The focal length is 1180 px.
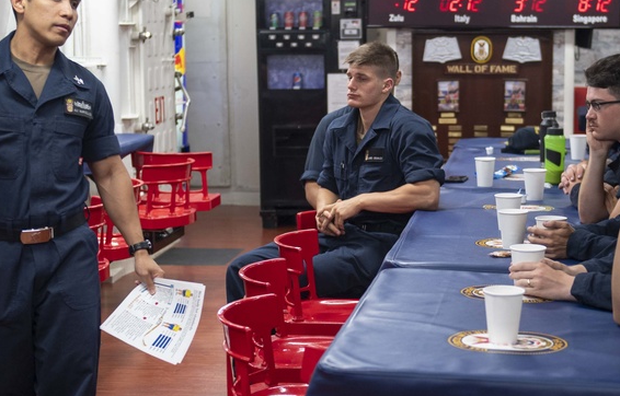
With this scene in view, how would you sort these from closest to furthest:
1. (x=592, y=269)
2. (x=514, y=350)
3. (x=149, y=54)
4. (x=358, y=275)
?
(x=514, y=350) → (x=592, y=269) → (x=358, y=275) → (x=149, y=54)

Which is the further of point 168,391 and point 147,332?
point 168,391

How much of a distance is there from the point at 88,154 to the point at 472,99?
651 centimetres

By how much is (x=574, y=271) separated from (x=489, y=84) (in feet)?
22.5

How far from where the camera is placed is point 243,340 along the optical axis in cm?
302

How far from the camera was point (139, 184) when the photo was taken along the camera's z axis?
6386 millimetres

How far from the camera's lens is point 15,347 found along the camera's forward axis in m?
3.53

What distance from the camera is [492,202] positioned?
16.2ft

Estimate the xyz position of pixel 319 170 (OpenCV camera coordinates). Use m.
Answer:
(0.04, -0.12, 5.20)

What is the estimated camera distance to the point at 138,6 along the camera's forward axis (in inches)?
332

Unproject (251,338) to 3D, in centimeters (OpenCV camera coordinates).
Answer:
(-15, 36, 304)

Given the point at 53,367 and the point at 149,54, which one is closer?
the point at 53,367

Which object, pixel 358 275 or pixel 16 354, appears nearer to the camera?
pixel 16 354

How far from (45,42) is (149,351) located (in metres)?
1.03

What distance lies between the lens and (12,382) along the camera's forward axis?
356cm

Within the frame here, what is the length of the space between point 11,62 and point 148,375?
2.43 metres

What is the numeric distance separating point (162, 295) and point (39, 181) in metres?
0.50

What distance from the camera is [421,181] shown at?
4.68 m

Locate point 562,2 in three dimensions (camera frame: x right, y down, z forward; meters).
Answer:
(2.04, -1.58, 9.48)

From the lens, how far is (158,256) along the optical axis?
29.4ft

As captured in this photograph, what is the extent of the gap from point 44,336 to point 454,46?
6873 millimetres

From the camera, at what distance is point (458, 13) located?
9648 millimetres

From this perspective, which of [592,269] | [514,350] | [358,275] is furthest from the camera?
[358,275]
